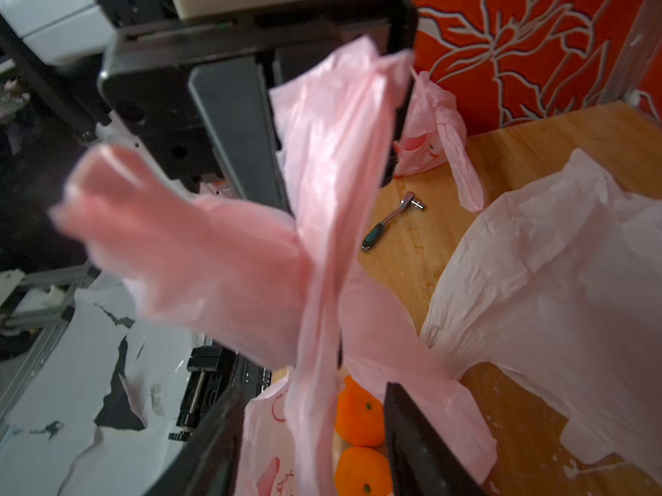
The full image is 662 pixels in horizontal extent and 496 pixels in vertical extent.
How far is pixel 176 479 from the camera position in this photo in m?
0.06

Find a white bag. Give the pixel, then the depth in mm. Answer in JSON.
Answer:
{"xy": [593, 300], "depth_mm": 383}

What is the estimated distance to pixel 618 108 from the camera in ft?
1.94

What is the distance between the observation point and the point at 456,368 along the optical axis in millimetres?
377

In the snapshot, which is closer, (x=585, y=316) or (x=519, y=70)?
(x=585, y=316)

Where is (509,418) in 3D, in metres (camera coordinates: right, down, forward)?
(0.206, 0.186, 0.342)

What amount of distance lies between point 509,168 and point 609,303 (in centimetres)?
28.1

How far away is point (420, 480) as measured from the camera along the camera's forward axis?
0.07 meters

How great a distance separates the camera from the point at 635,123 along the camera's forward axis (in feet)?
1.84

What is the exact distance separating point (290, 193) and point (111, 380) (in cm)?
61.6

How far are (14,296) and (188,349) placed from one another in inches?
21.90

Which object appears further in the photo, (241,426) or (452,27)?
(452,27)

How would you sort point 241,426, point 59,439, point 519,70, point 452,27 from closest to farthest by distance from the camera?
point 241,426 → point 59,439 → point 452,27 → point 519,70

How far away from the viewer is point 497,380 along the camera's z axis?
0.37m

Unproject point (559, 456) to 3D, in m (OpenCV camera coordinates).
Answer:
(0.241, 0.206, 0.315)

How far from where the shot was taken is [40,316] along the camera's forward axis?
1.948 feet

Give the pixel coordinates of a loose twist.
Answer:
(313, 257)

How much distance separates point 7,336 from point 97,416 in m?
0.39

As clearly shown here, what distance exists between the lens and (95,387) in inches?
18.99

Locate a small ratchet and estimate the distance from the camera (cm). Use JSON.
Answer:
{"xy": [375, 235], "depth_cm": 52.4}
